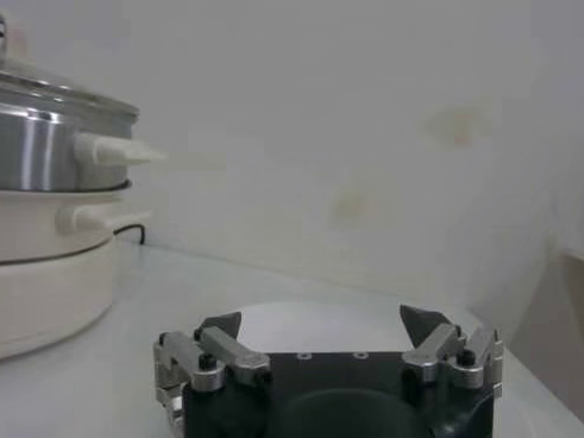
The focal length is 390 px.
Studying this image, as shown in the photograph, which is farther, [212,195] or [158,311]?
[212,195]

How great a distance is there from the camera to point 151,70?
694mm

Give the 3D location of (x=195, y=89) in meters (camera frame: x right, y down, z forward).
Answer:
(-0.168, -0.224, 0.691)

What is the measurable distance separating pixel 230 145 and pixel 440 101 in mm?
374

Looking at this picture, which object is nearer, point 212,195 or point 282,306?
point 282,306

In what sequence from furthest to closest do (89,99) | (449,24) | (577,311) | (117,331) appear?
1. (577,311)
2. (449,24)
3. (117,331)
4. (89,99)

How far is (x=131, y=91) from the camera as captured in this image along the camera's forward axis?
0.700 metres

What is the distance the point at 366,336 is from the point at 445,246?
295 millimetres

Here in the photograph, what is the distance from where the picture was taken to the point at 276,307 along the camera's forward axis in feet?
1.617

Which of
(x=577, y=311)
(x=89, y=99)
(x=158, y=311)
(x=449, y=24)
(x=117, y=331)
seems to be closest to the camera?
(x=89, y=99)

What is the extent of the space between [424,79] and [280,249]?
38.9 centimetres

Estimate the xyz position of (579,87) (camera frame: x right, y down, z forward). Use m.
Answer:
(0.503, -0.230, 0.665)

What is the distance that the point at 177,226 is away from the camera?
71.9cm

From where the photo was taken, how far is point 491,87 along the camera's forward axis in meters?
0.666

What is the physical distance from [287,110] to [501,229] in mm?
445

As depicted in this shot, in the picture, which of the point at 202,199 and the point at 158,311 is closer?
the point at 158,311

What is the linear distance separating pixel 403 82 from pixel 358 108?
0.290 ft

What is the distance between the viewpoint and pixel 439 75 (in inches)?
26.18

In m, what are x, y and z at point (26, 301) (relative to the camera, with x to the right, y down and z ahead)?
(-0.222, 0.069, 0.331)

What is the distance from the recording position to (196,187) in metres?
0.707

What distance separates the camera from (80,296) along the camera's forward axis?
1.233 feet

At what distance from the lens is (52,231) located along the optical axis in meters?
0.330

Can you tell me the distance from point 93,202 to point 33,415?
0.556ft
